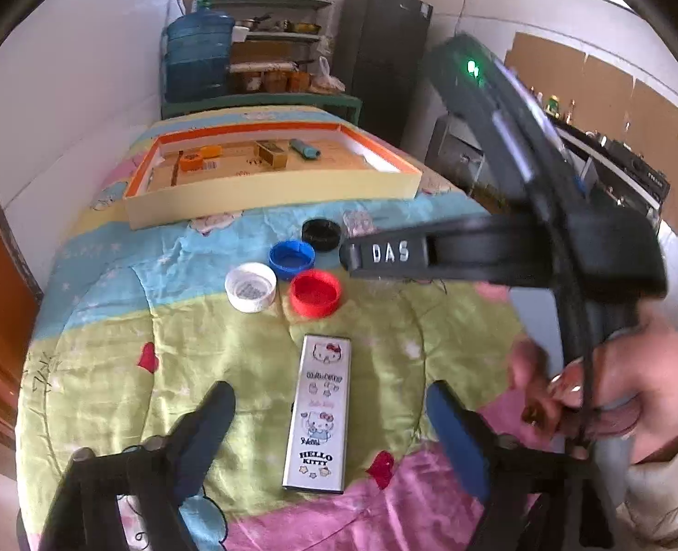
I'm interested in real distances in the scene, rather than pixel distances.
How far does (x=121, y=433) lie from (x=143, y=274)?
0.113m

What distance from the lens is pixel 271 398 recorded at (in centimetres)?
12.2

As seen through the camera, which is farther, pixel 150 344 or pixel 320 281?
pixel 320 281

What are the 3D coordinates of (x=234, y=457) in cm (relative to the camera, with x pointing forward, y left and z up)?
(9.7, 4.5, -7.7)

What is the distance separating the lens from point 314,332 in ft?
0.511

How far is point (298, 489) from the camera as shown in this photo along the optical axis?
0.088m

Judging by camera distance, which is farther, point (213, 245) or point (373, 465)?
point (213, 245)

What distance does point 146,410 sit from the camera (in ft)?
0.333

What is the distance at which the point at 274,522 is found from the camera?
7.9 centimetres

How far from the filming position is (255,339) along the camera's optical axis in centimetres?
14.6

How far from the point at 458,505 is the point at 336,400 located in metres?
0.081

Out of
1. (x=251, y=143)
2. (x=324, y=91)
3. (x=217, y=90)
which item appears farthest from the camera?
(x=324, y=91)

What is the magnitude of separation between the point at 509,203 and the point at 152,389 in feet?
0.557

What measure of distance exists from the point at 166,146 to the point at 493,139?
43.2 cm

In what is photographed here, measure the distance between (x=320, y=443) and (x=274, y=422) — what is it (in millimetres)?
24

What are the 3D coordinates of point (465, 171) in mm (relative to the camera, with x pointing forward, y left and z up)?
(1476, -744, 629)

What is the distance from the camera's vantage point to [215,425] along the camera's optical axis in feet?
0.267

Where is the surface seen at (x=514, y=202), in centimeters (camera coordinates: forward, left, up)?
(7.4, -5.4, 2.4)

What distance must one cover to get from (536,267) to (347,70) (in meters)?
2.271

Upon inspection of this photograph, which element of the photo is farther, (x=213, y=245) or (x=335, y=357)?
(x=213, y=245)

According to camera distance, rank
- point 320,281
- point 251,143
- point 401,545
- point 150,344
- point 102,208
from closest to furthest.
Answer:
point 401,545 → point 150,344 → point 320,281 → point 102,208 → point 251,143

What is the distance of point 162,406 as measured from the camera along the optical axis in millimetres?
106

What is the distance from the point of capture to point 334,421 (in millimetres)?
112
